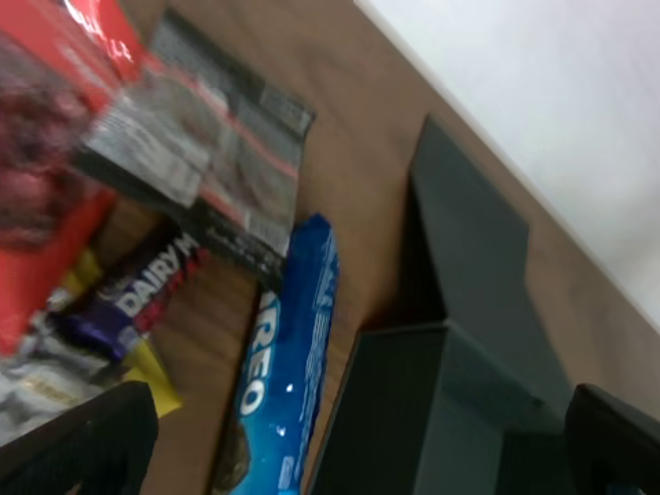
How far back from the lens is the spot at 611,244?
About 62.3 cm
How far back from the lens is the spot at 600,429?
About 7.9 cm
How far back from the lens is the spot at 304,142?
About 32.6 cm
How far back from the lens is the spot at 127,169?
About 19.3 cm
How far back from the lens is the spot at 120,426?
About 8.6 cm
